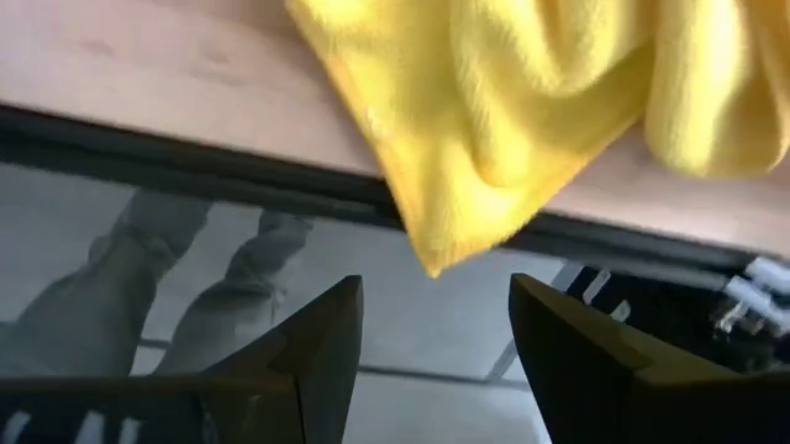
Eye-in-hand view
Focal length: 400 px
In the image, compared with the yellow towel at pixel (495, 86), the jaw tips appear lower.
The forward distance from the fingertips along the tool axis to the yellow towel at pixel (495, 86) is 2.0 cm.
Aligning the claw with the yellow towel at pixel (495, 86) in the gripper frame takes 1.5 cm to the right and 5.2 cm up.
